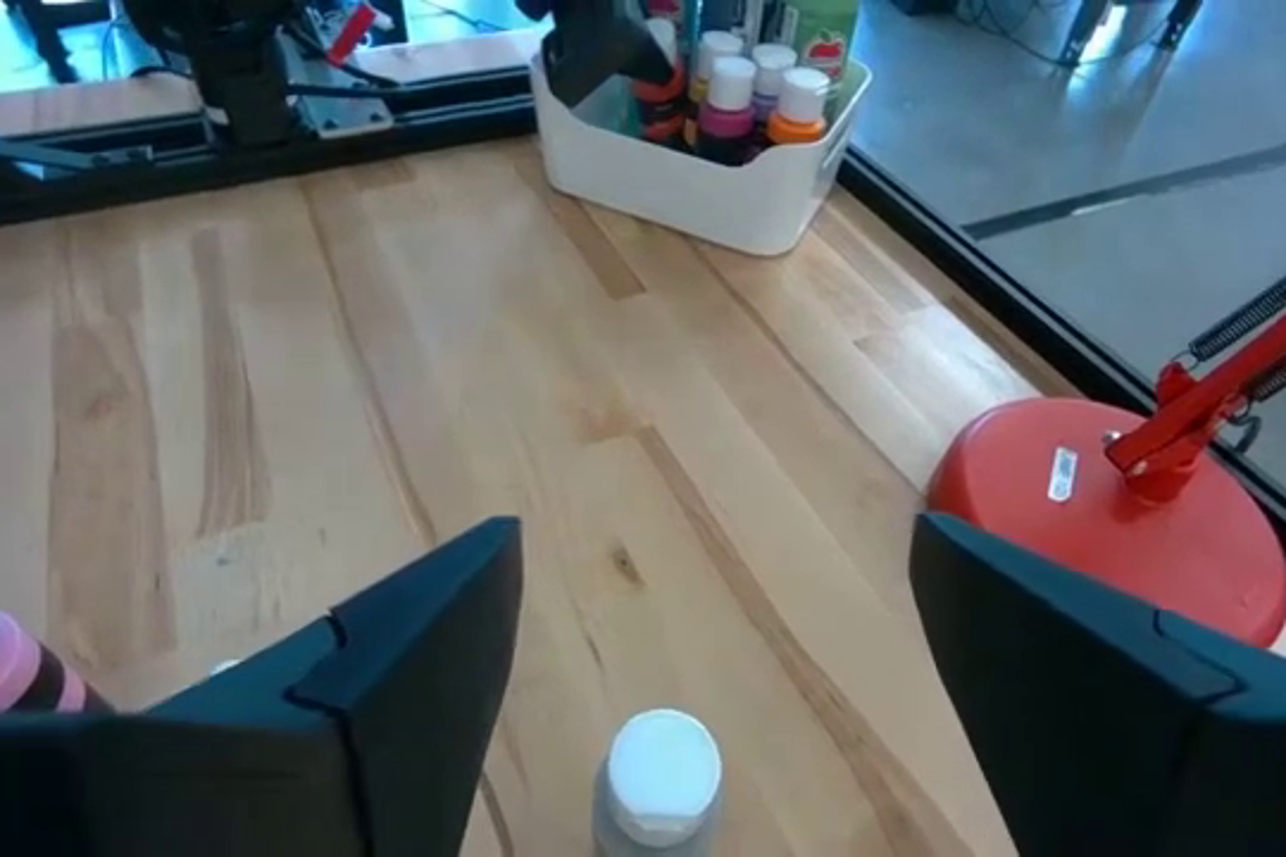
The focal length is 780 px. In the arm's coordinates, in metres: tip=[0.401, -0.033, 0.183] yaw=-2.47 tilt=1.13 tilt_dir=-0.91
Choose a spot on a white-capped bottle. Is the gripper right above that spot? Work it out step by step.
White-capped bottle: at (665, 774)
Spot straight below the gripper: (703, 791)
Error right in the image ~ -0.009 m
Error up in the image ~ 0.003 m
Image right, in the arm's axes = (cos(yaw), sin(yaw)) = (cos(-2.47), sin(-2.47)) = (-0.783, -0.622)
Image up, in the arm's axes = (-sin(yaw), cos(yaw)) = (0.622, -0.783)
Move = error right * image right + error up * image up = -0.009 * (-0.783, -0.622) + 0.003 * (0.622, -0.783) = (0.009, 0.003) m
New position = tip + move = (0.401, -0.033) + (0.009, 0.003) = (0.410, -0.030) m
Distance to move = sqrt(0.009**2 + 0.003**2) = 0.009 m
Lined up (within 0.02 m)? 0.009 < 0.02, so yes
